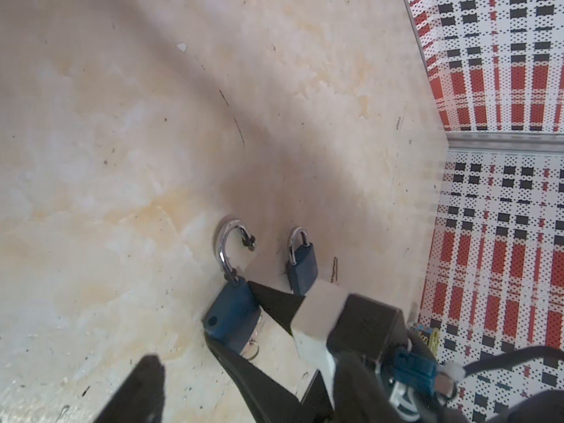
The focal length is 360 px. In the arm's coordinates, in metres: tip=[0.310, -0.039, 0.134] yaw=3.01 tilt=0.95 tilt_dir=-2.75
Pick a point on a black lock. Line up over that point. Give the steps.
Black lock: pixel (303, 270)
Where the gripper would land: (42, 277)
Offset right in the picture ~ 0.226 m
Offset up in the picture ~ -0.047 m
Picture right, in the arm's axes = (cos(yaw), sin(yaw)) = (cos(3.01), sin(3.01)) = (-0.991, 0.131)
Picture up, in the arm's axes = (-sin(yaw), cos(yaw)) = (-0.131, -0.991)
Move = offset right * picture right + offset up * picture up = 0.226 * (-0.991, 0.131) + (-0.047) * (-0.131, -0.991) = (-0.218, 0.076) m
Target = tip + move = (0.310, -0.039) + (-0.218, 0.076) = (0.092, 0.037) m
Distance to move = sqrt((-0.218)**2 + 0.076**2) = 0.231 m
Lined up already (within 0.02 m)? 0.231 >= 0.02, so no
